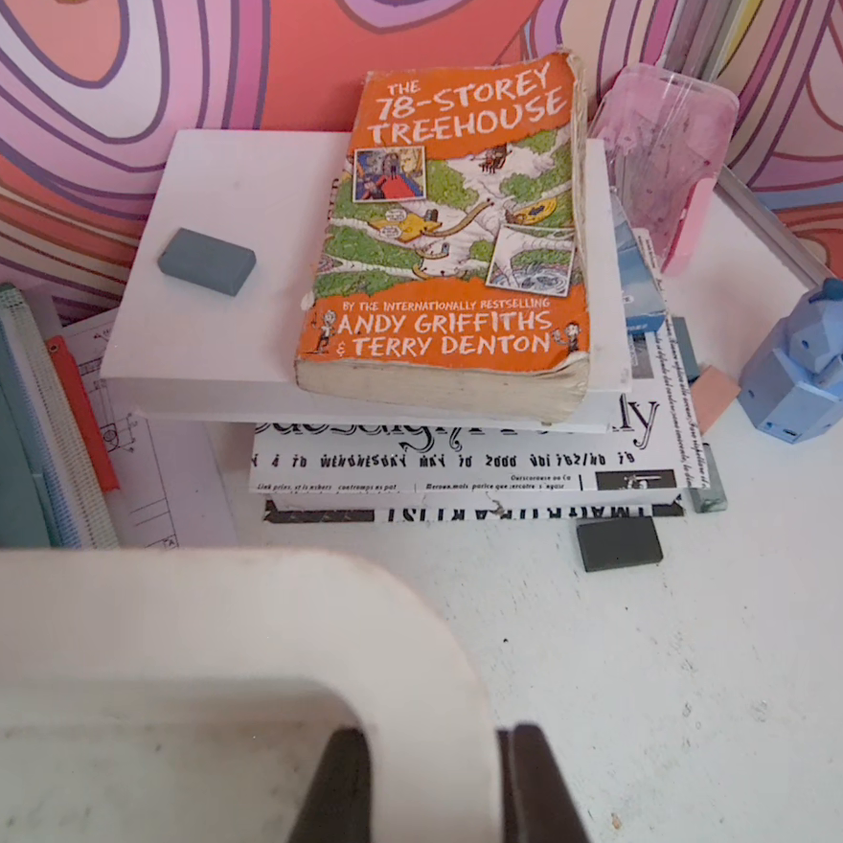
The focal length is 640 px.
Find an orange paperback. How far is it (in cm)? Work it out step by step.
Pixel: (453, 260)
Edge pixels: (328, 225), (574, 211)
Size in the image = sqrt((574 - 328)**2 + (225 - 211)**2) = 246 px
Actual size ~ 12.2 cm
Distance from the camera = focal length * actual size / size in the image = 640 * 12.2 / 246 = 31.7 cm
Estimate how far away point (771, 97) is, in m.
0.537
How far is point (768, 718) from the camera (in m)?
0.337
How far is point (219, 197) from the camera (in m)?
0.368
